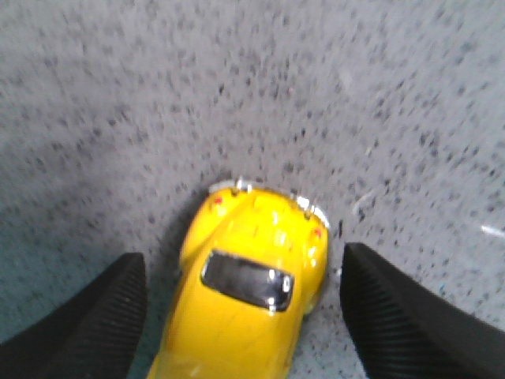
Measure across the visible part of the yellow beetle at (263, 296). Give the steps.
True span ≈ 4.2 cm
Edge pixels: (182, 275), (311, 309)
Apparent span = √((311 − 182)² + (309 − 275)²) = 133 px
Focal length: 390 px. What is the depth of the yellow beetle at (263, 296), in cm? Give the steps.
Distance = focal length × true span / apparent span = 390 × 4.2 / 133 = 12.3 cm
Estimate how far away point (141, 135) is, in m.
0.139
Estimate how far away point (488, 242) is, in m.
0.130
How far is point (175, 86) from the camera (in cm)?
13.4
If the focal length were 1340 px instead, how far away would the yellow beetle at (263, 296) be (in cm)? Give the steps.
Distance = focal length × true span / apparent span = 1340 × 4.2 / 133 = 42.3 cm
